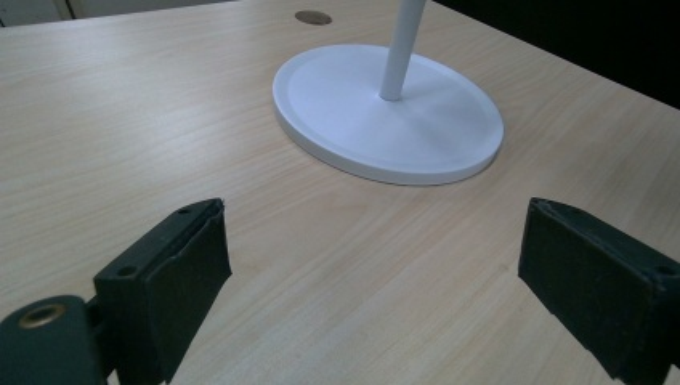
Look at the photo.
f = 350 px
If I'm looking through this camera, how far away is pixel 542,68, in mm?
around 448 mm
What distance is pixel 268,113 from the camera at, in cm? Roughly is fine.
around 29 cm
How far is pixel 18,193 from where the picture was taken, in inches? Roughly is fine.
around 8 in
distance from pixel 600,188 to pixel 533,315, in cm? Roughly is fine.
around 16 cm
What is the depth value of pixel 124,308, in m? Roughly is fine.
around 0.06 m
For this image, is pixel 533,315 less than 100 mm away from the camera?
no
